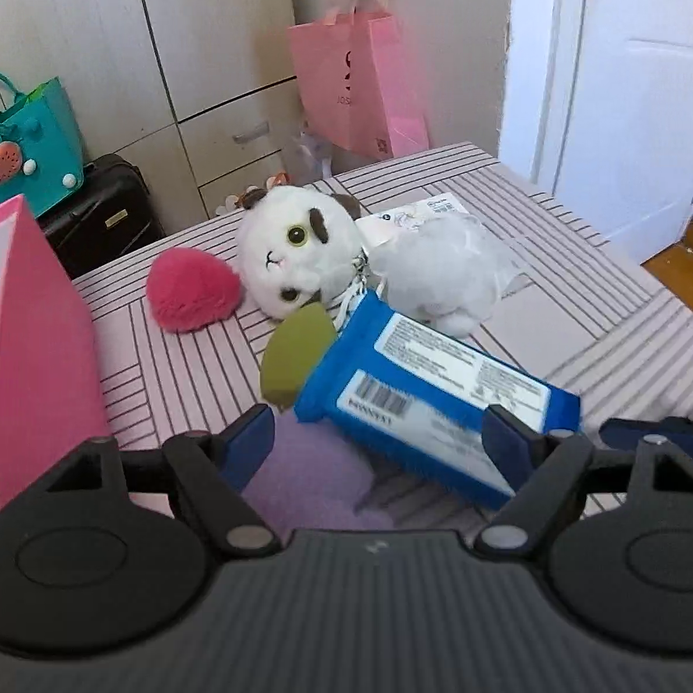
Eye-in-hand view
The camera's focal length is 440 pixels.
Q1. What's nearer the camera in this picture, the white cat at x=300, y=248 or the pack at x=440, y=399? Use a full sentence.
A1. In the comparison between the white cat at x=300, y=248 and the pack at x=440, y=399, the closer to the camera is the pack.

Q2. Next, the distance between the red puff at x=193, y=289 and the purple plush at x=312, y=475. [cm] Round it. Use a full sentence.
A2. The actual distance between the red puff at x=193, y=289 and the purple plush at x=312, y=475 is close to 14 cm.

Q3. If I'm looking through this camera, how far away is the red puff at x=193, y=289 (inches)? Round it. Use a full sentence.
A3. Looking through the camera, the red puff at x=193, y=289 is about 10 in away.

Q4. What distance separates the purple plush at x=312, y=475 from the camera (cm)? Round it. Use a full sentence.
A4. Relative to the camera, the purple plush at x=312, y=475 sits at a depth of 17 cm.

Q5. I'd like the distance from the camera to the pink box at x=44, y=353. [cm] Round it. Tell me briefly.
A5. The depth of the pink box at x=44, y=353 is 17 cm.

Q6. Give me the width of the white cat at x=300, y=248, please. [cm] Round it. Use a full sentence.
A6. The span of the white cat at x=300, y=248 from edge to edge is 7 cm.

